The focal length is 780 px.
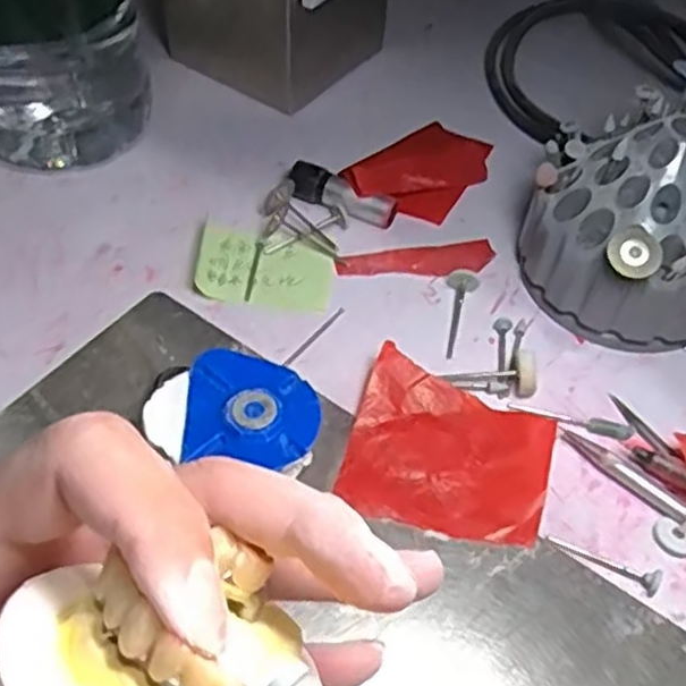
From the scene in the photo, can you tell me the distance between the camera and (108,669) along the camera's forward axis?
130 mm

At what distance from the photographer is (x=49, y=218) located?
40.8 centimetres

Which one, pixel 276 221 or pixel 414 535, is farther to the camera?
pixel 276 221

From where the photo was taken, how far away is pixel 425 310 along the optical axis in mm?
381

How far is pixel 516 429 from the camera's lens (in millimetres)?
333

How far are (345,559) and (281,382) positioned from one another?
0.168 m

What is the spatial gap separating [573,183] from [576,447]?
0.120 m

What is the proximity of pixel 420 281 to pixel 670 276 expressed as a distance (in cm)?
11.6

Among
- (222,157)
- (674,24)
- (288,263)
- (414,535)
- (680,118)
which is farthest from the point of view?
(674,24)

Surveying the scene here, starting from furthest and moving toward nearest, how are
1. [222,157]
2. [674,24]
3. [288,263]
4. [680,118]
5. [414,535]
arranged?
[674,24], [222,157], [288,263], [680,118], [414,535]

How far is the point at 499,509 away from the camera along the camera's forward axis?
31.2cm

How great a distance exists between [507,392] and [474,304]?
0.054 metres

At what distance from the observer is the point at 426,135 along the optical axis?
455 millimetres

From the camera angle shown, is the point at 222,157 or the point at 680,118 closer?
the point at 680,118

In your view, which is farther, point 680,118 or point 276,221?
point 276,221

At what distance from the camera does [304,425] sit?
0.302 metres

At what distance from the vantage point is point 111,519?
0.131 meters

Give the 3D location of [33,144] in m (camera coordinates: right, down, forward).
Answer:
(-0.173, -0.111, 0.433)

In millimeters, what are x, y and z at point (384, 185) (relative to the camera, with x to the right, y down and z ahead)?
(22, -82, 410)

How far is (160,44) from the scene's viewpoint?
0.510 m

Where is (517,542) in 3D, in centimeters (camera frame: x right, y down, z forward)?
(6.8, 7.8, 30.5)

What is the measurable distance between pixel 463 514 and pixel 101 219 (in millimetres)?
240

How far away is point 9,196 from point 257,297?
15.6 centimetres
